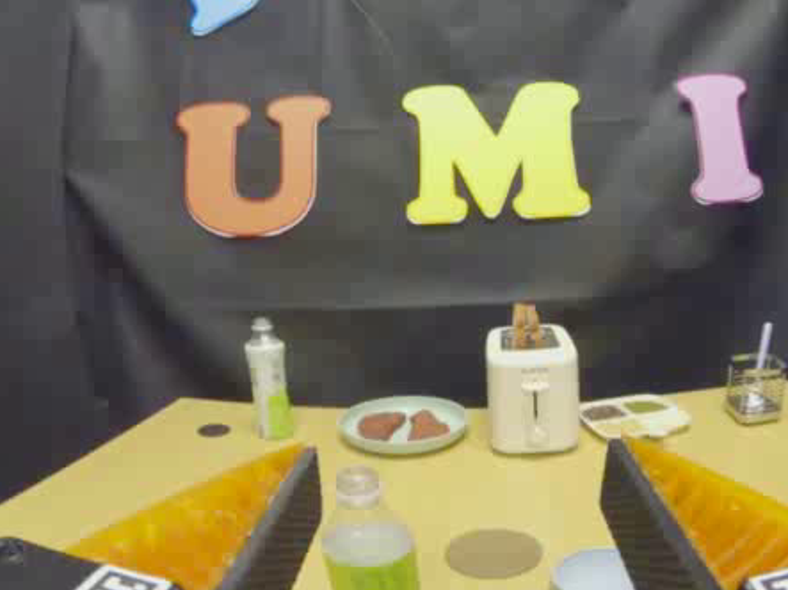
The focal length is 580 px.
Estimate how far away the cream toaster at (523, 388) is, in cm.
79.5
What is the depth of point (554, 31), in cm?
112.5
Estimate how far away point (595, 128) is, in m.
1.11
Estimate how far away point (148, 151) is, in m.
1.05
